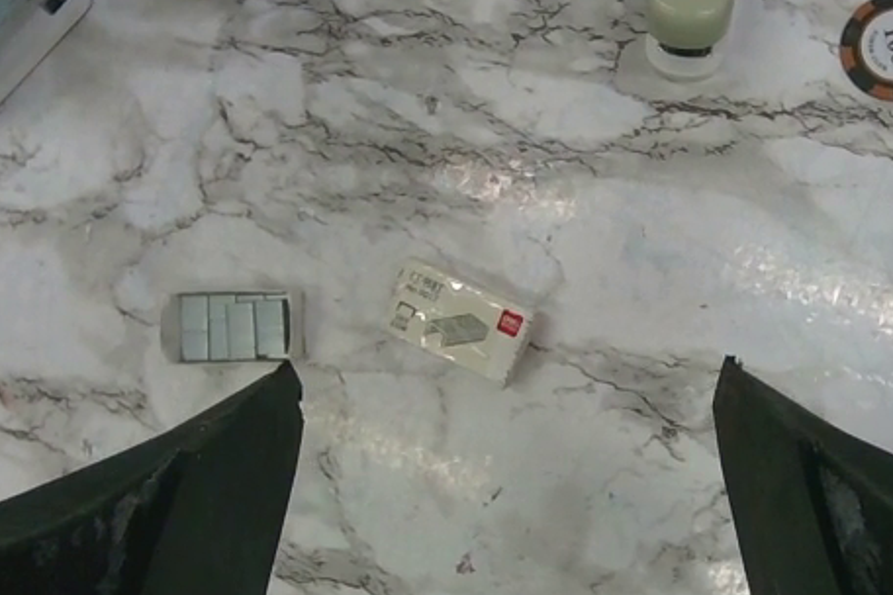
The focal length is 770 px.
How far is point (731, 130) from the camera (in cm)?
29.0
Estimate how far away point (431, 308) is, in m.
0.289
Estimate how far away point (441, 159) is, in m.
0.308
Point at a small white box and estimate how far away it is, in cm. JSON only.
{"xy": [443, 314], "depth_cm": 28.9}
